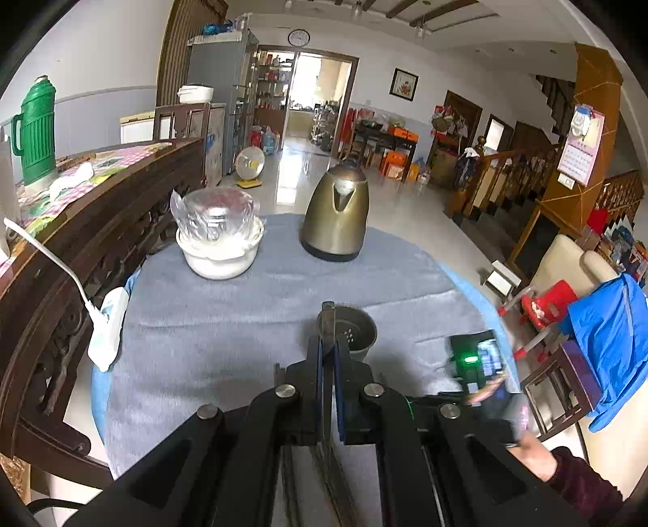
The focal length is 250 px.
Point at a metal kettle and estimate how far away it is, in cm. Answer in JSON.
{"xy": [334, 227], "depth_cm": 54.2}
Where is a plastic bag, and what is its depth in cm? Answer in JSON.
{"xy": [207, 215], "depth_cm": 38.0}
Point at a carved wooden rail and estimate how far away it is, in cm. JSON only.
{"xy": [122, 202], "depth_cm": 36.3}
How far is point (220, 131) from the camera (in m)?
1.975
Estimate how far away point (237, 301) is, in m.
0.441
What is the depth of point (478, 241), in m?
2.449
